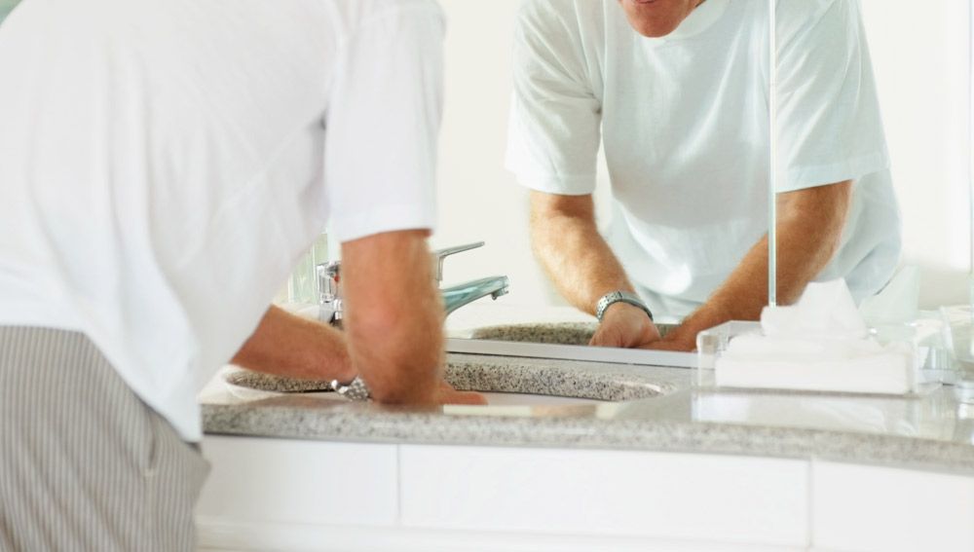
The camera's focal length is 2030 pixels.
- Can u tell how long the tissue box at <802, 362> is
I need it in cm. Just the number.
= 21.9
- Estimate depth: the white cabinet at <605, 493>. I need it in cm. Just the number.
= 187.3
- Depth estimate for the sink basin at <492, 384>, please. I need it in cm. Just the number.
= 232.1
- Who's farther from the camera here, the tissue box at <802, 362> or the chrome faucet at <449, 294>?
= chrome faucet
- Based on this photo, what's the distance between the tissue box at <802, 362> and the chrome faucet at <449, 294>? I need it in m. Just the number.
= 0.516
